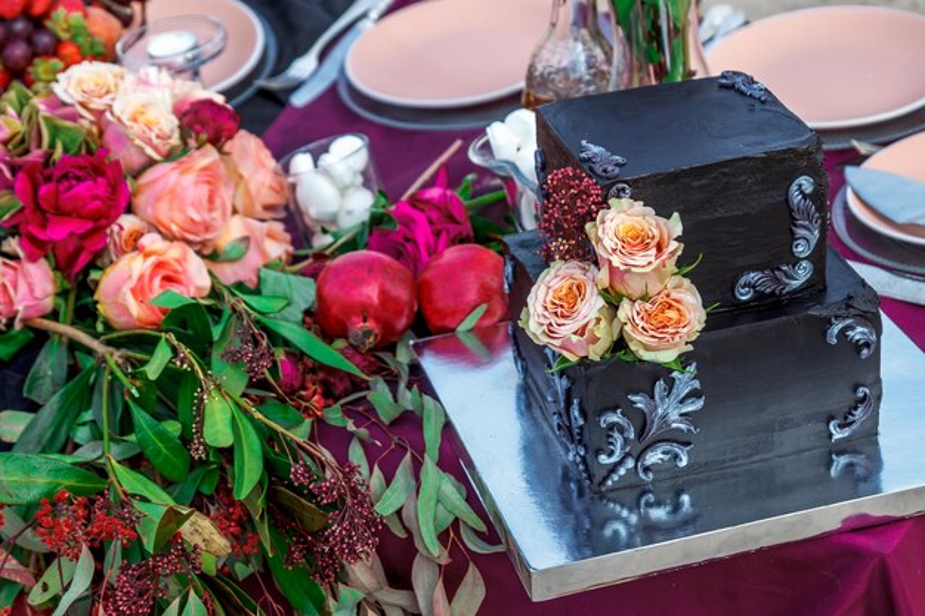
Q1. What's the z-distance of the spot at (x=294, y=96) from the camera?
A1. approximately 6.5ft

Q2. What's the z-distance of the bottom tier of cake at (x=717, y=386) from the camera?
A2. approximately 4.3ft

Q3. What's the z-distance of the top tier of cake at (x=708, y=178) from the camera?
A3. approximately 4.1ft

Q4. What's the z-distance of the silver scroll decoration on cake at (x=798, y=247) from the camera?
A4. approximately 4.2ft

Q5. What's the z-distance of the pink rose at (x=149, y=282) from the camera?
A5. approximately 5.0ft

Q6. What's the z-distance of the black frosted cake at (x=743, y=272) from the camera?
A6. approximately 4.2ft

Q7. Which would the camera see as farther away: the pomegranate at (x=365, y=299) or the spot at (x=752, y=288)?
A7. the pomegranate at (x=365, y=299)

